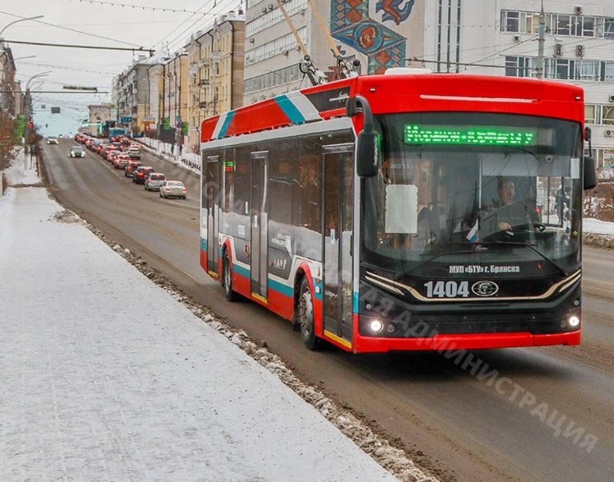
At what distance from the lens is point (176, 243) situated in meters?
28.0

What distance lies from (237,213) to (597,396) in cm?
728

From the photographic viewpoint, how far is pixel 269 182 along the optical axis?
13.1m

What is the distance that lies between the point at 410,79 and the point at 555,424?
351cm

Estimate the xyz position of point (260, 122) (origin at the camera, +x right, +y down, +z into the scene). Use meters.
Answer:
(-0.63, -1.61, 13.62)

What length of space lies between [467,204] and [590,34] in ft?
238

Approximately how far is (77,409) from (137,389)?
86cm

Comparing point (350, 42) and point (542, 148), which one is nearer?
point (542, 148)

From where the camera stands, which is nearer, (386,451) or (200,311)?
(386,451)

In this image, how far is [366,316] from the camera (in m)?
9.62

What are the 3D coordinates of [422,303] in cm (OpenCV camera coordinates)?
(109, 59, 952)

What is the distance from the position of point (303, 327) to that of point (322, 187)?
1801mm

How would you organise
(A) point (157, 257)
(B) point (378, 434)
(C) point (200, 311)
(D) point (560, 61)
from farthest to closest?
1. (D) point (560, 61)
2. (A) point (157, 257)
3. (C) point (200, 311)
4. (B) point (378, 434)

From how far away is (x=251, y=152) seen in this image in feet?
46.0

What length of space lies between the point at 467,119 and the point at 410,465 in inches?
161

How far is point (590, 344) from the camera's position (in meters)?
11.7

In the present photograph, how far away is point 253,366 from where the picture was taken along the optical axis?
964 cm

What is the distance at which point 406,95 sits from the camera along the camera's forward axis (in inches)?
375

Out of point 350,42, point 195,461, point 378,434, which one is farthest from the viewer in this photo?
point 350,42

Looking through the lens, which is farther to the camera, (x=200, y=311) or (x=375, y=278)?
(x=200, y=311)

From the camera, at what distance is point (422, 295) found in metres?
9.52

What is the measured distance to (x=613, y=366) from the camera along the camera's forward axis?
10359 mm

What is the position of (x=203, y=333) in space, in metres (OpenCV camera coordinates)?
(-1.20, 1.08, 11.76)
